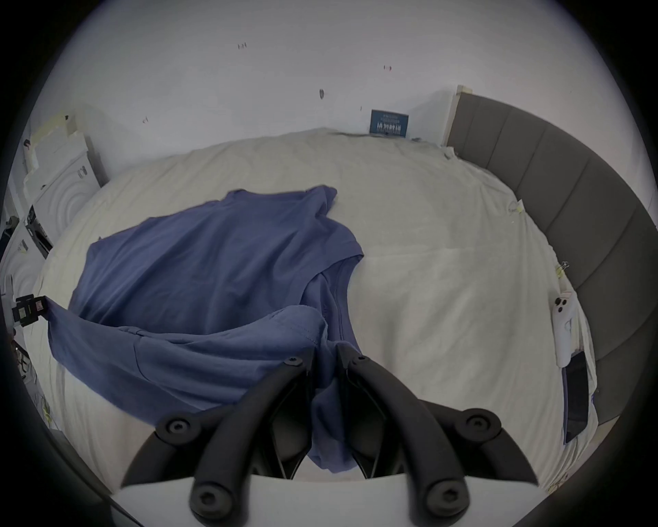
Point [292, 207] has a depth from the camera of 284 mm.
Of point [166, 289] and point [436, 206], the one nearer the lens is point [166, 289].
From point [292, 207] to point [405, 348] it is 243 mm.
From where the picture was taken, point [351, 274] is about 236 mm away.
